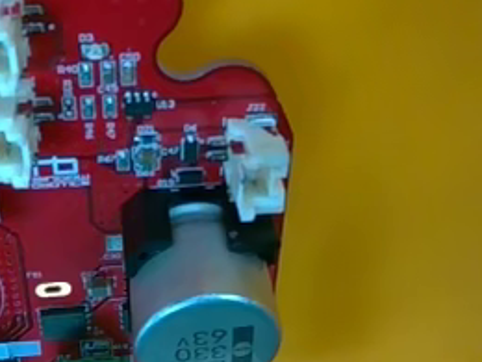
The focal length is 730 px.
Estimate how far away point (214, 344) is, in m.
0.077
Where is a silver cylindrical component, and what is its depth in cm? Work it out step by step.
Pixel: (197, 312)
Opposite edges: (130, 306), (271, 286)
Size in pixels = sqrt((271 - 130)^2 + (306 - 286)^2) = 142 px
Physical size ≈ 1.5 cm
Distance = focal length * physical size / size in pixels = 730 * 1.5 / 142 = 7.7 cm
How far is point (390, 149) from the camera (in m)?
0.098
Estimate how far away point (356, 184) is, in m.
0.100
